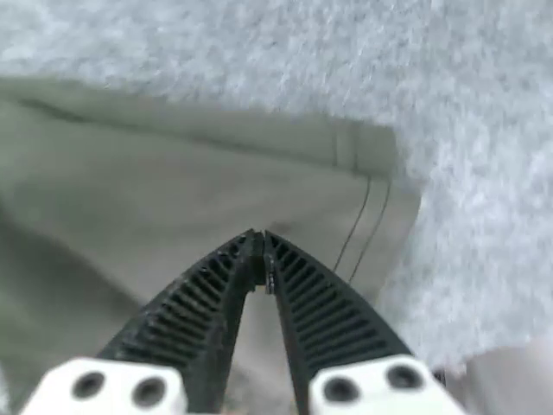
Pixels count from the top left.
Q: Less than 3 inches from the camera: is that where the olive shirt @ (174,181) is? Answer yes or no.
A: No
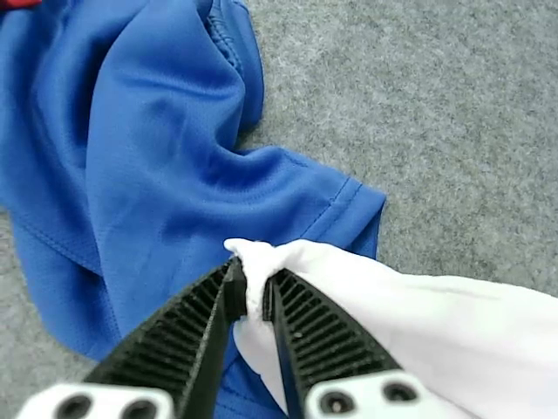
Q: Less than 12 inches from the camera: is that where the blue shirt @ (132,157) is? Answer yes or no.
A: Yes
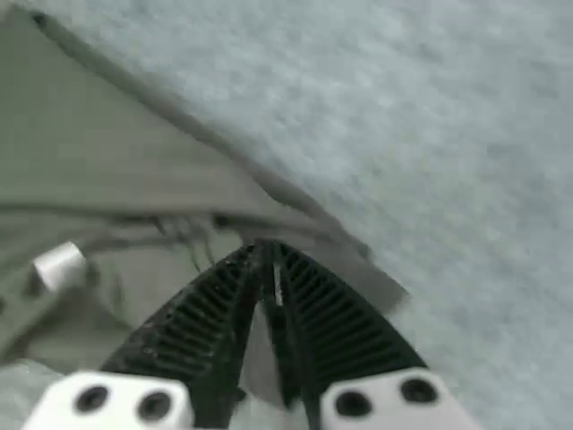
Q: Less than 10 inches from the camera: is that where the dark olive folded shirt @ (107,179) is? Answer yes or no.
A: Yes
